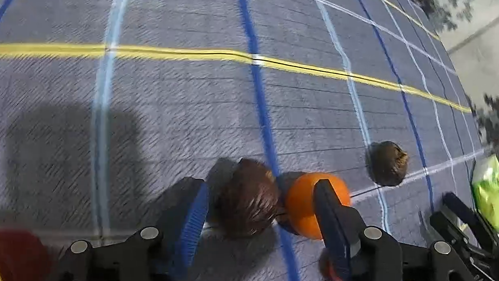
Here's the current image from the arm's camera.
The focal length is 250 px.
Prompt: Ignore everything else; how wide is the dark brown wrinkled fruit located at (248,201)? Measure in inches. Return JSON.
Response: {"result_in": 1.1}

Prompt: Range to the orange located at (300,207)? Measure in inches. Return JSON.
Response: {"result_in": 5.1}

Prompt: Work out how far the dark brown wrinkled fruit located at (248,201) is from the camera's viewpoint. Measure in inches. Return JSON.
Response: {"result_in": 4.2}

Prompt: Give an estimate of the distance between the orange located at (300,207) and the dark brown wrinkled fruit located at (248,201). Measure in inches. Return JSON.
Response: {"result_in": 1.5}

